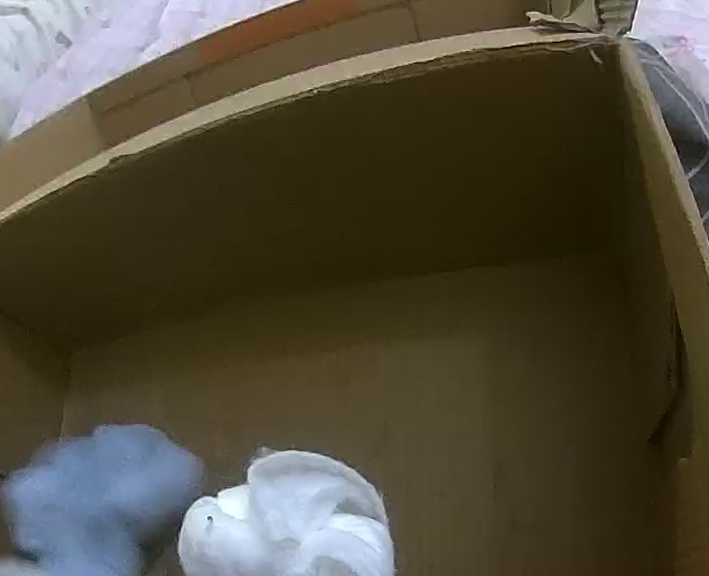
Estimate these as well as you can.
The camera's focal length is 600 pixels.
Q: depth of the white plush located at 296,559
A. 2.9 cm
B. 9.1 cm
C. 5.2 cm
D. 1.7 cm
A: B. 9.1 cm
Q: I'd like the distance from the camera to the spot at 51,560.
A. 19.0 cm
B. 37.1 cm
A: A. 19.0 cm
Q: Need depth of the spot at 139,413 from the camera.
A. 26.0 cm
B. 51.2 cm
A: A. 26.0 cm
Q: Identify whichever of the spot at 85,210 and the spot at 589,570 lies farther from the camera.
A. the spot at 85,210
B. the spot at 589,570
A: A. the spot at 85,210
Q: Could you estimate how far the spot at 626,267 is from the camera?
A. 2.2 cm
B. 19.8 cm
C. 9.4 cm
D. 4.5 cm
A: B. 19.8 cm
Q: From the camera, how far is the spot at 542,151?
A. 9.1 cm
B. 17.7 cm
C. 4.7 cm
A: B. 17.7 cm
